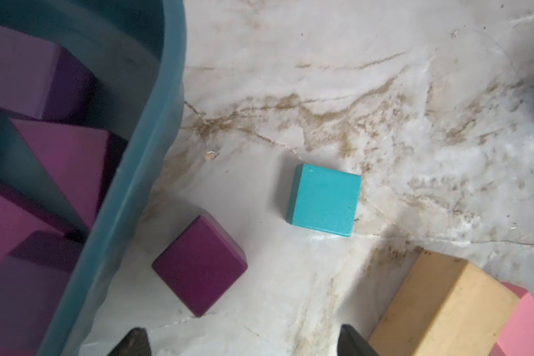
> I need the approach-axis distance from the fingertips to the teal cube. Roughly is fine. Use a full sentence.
Looking down the gripper's axis, the fingertips are behind the teal cube by 0.05 m.
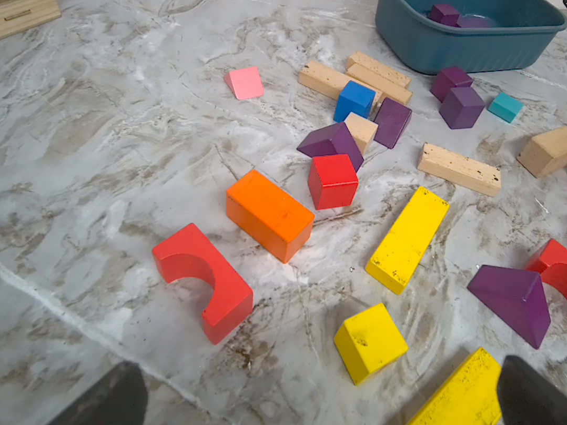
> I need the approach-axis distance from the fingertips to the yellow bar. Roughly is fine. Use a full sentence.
Looking down the gripper's axis, the fingertips are behind the yellow bar by 0.05 m.
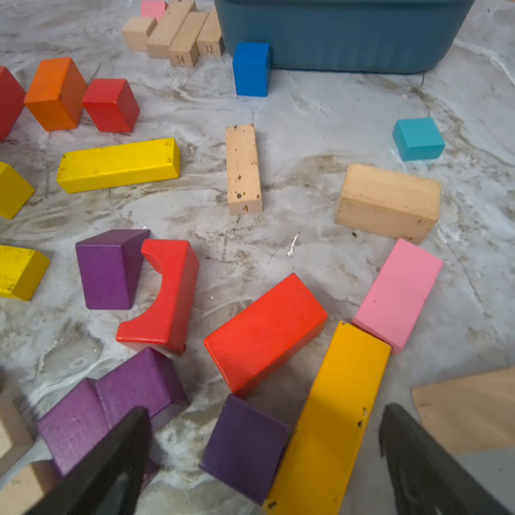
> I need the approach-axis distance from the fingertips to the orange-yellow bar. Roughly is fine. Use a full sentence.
Looking down the gripper's axis, the fingertips are behind the orange-yellow bar by 0.03 m.
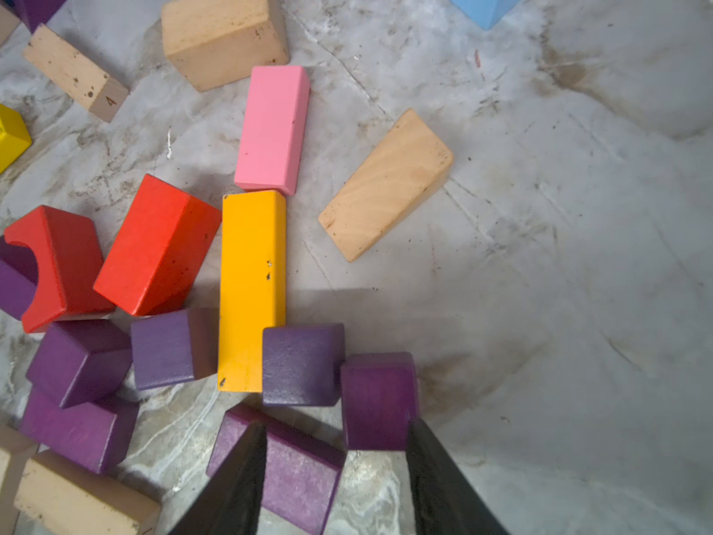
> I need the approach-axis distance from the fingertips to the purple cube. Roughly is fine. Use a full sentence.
Looking down the gripper's axis, the fingertips are behind the purple cube by 0.02 m.
